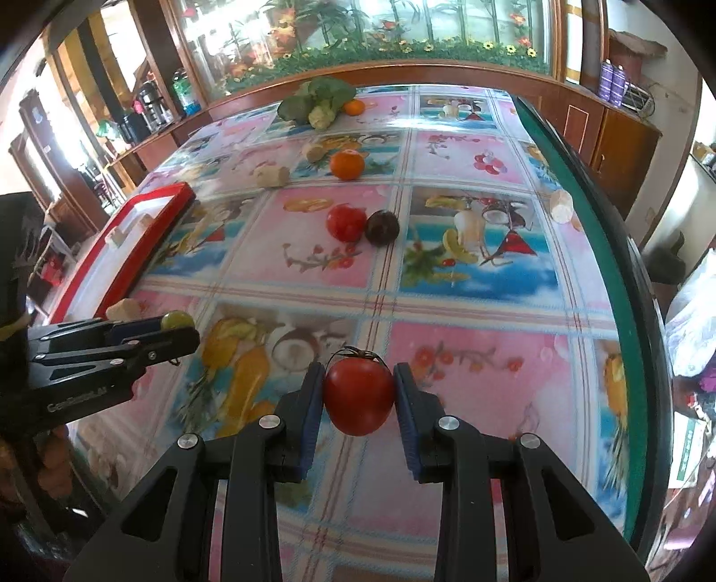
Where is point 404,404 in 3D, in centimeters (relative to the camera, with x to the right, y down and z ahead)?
(1.7, 3.7, 9.2)

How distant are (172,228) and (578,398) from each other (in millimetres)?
439

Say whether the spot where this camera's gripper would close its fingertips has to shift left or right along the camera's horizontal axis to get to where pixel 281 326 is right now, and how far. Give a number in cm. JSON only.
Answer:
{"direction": "left", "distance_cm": 5.2}

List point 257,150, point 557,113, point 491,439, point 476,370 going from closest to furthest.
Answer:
point 491,439 → point 476,370 → point 257,150 → point 557,113

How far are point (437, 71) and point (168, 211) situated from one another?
1.136 meters

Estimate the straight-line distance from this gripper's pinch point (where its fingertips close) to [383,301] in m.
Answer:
0.065

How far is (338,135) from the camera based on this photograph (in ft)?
1.134

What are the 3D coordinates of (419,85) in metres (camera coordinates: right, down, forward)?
(0.121, -0.404, 0.396)

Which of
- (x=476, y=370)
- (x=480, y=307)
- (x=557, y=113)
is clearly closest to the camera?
(x=476, y=370)

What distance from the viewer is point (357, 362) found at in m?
0.110

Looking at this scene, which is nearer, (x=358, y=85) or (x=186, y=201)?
(x=186, y=201)

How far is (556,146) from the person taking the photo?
0.869 feet

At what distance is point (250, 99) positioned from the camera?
3.397ft

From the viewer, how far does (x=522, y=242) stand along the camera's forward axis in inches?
7.40

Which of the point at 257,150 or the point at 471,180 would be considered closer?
the point at 471,180

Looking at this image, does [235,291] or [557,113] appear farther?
[557,113]

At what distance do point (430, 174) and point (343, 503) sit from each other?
0.933 ft

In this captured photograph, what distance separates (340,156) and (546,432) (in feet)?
0.933

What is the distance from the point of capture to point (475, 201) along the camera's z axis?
0.728 ft

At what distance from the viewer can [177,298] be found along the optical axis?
0.722 ft

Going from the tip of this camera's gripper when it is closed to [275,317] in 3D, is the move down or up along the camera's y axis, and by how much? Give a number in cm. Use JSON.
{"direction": "up", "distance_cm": 2.3}

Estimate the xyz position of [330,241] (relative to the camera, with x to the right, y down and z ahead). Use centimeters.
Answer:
(-2.1, -4.7, 22.1)

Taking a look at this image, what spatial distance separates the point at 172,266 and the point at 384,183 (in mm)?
239

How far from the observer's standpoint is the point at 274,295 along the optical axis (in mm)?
200

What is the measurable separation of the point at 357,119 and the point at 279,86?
3.234 feet

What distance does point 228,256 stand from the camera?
23.6 cm

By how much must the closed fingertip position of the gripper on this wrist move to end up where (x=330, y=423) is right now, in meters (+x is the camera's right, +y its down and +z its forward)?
(-0.015, 0.033, 0.012)
